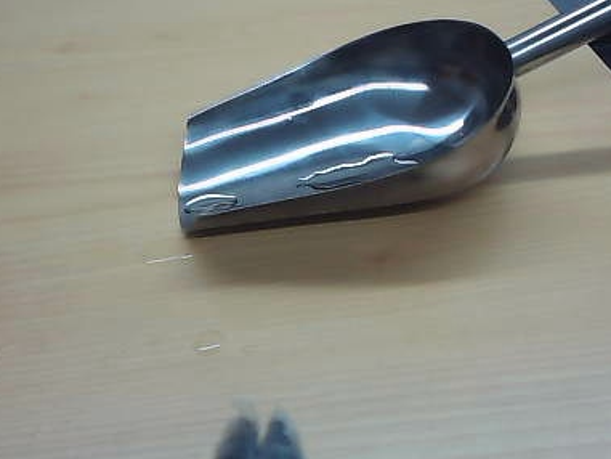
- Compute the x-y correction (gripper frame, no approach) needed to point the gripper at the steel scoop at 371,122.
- 2.3 cm to the right and 9.4 cm down
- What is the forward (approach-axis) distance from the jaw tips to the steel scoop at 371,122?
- around 25.0 cm
